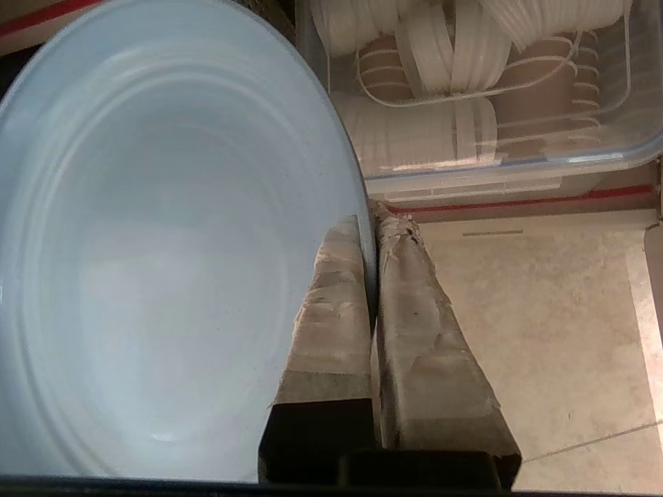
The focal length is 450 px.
How far off is the surface at (167, 237) from the dish seen at (150, 256) in mm?
13 mm

From the camera's viewpoint, is the surface at (514, 309) closer in than the surface at (231, 179)?
(A) Yes (B) No
(B) No

Work out how far the surface at (112, 462) is from the surface at (641, 72).
(A) 751 mm (B) 415 mm (C) 230 mm
(B) 415 mm

Ranking the surface at (641, 72) and the surface at (112, 462) by distance from the camera, which comes out farther?
(A) the surface at (112, 462) (B) the surface at (641, 72)
(B) the surface at (641, 72)

